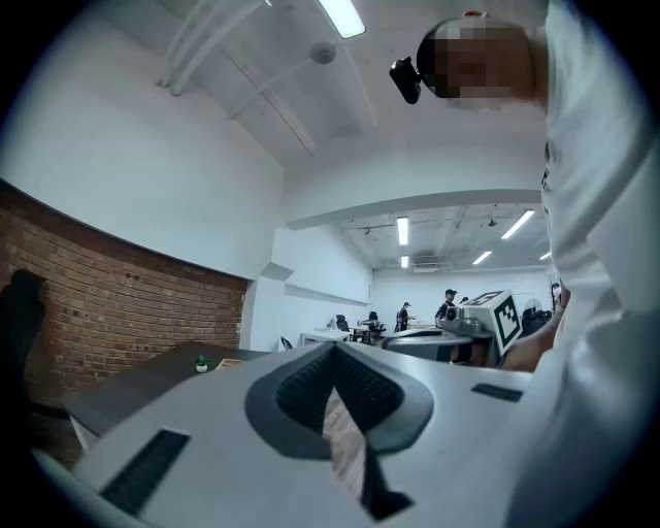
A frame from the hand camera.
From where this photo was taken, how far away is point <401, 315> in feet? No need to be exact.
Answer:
15 feet
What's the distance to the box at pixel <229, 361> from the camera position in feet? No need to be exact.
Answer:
2 feet
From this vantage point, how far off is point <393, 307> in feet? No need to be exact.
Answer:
17 feet
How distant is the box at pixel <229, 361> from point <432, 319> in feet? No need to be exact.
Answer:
19 feet
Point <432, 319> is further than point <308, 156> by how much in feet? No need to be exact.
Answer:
9 feet
